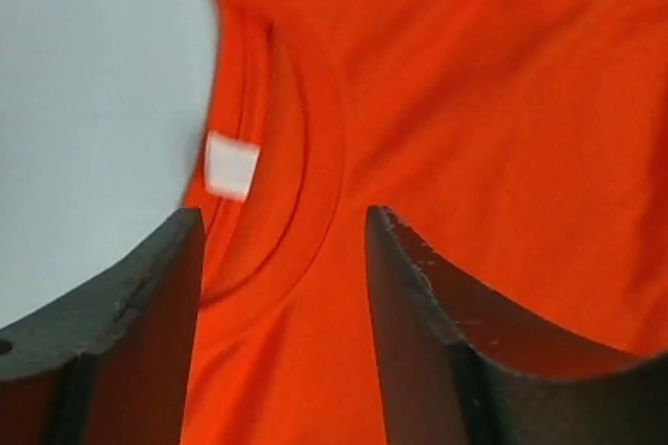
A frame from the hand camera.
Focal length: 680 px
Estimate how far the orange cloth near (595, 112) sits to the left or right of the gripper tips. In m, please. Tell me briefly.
Something like 0.191 m to the right.
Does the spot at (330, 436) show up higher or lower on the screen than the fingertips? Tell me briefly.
The spot at (330, 436) is lower in the image.
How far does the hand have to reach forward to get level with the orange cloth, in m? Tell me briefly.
0.188 m from the fingertips.
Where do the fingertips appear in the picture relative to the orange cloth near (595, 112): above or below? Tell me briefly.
The fingertips appear below the orange cloth near (595, 112) in the picture.
